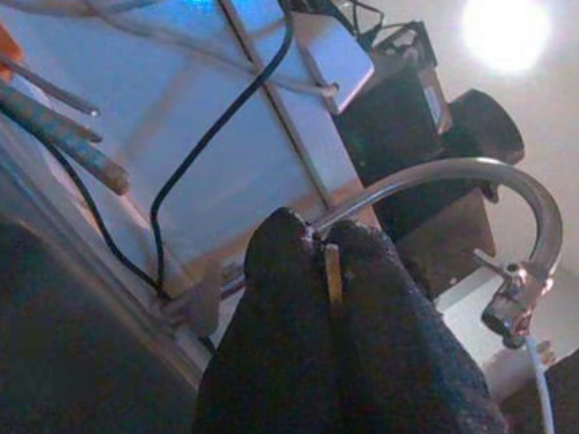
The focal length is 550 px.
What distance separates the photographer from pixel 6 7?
38.8 cm

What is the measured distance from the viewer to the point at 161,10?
1.396 feet

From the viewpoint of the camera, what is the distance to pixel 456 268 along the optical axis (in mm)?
733

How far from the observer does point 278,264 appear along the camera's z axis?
0.258ft

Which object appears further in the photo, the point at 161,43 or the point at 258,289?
the point at 161,43

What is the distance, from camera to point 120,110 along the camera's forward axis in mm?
455

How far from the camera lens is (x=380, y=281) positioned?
0.073m

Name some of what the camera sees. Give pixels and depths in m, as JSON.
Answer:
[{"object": "thin handle", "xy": [332, 276], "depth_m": 0.079}]

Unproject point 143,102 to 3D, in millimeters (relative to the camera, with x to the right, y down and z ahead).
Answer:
(-125, -98, 458)

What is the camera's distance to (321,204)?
22.34 inches

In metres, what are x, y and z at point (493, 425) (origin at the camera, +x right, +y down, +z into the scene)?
(0.023, 0.024, 0.062)

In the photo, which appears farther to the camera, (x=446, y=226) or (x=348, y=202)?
(x=446, y=226)

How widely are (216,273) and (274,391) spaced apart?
421 millimetres

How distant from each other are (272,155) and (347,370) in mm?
466

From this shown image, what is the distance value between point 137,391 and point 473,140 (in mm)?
519

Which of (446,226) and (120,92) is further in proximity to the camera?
(446,226)

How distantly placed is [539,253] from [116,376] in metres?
0.353

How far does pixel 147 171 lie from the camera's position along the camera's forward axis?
0.490m
